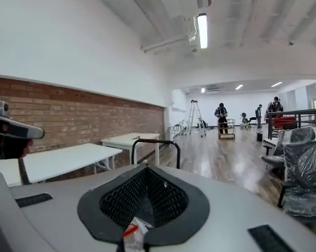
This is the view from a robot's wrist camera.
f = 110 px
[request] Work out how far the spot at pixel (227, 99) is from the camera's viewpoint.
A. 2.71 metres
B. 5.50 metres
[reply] B
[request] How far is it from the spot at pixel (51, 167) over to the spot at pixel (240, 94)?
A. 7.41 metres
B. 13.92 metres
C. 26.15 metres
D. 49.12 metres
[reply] A
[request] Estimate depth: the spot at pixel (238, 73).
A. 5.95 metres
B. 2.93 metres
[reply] B
